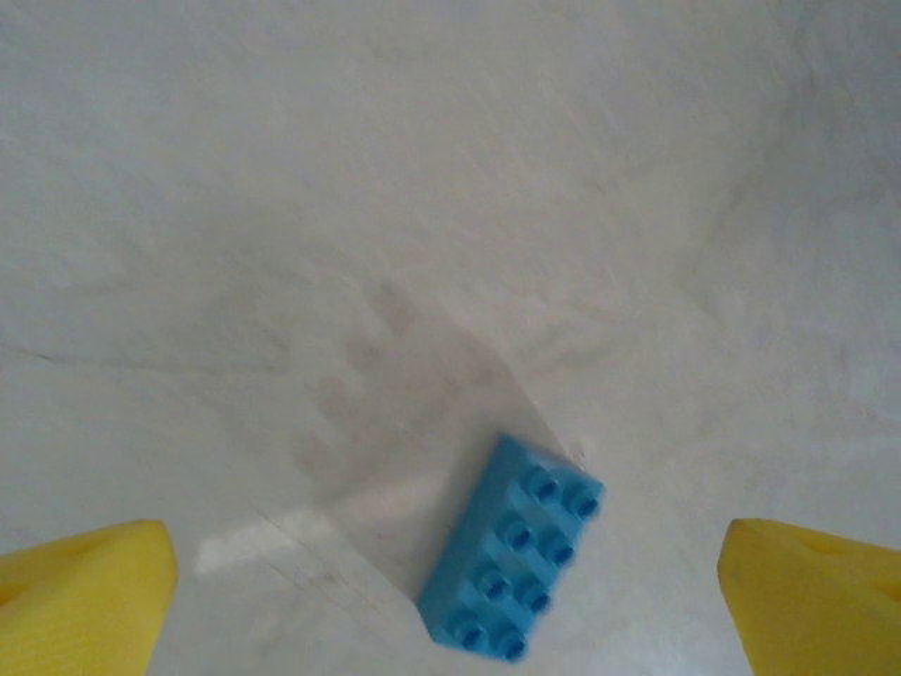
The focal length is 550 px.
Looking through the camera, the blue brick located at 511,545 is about 0.164 metres away.
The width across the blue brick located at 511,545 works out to 0.035 metres.
